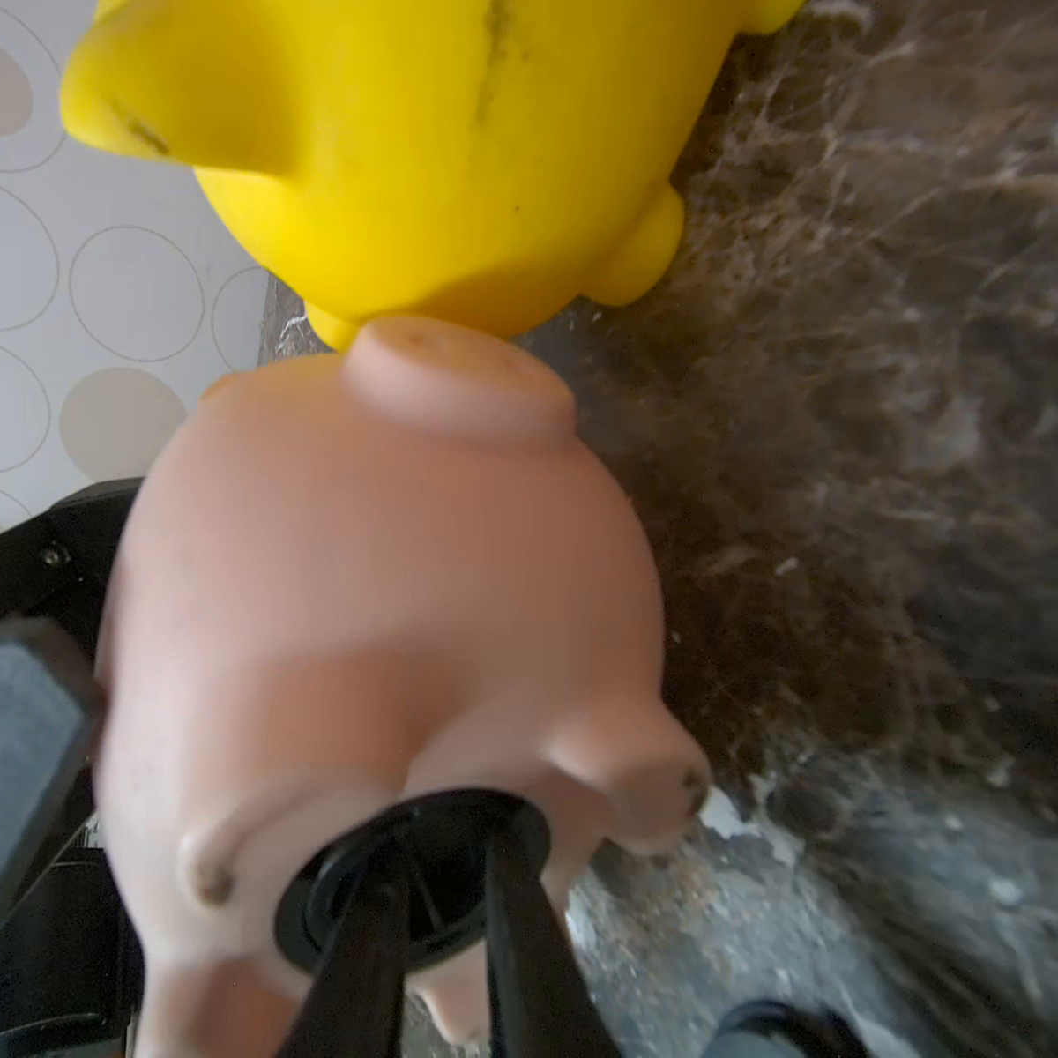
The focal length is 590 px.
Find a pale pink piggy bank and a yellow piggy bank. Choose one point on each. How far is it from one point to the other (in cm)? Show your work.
Pale pink piggy bank: at (383, 614), depth ≈ 7.5 cm
Yellow piggy bank: at (430, 152), depth ≈ 9.1 cm
Difference across the image ≈ 6.4 cm
Depth difference = 9.1 - 7.5 = 1.6 cm
Distance = sqrt(difference across the image^2 + depth difference^2) = sqrt(6.4^2 + 1.6^2) = 6.6 cm
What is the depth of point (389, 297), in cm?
10.8
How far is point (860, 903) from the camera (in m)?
0.088
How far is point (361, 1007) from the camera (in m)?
0.061
